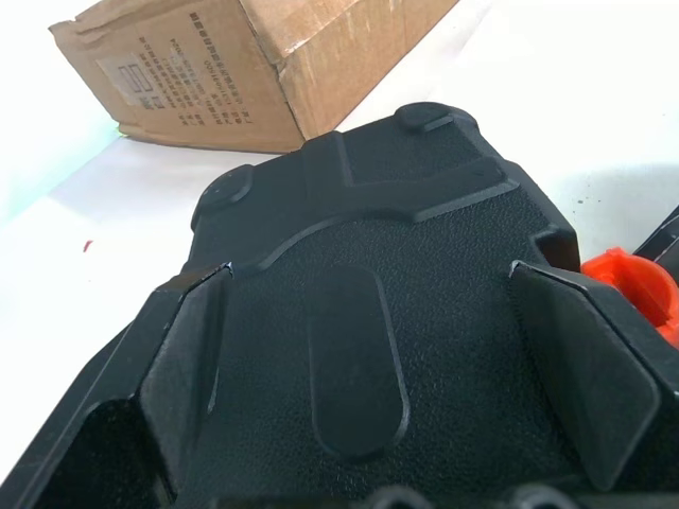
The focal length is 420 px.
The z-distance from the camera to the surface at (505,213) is 11.4 cm.
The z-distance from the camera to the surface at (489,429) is 8.1 cm.
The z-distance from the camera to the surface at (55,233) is 36.3 cm.
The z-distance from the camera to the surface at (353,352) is 9.6 cm.
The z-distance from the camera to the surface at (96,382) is 6.0 cm.
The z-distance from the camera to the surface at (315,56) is 27.3 cm.
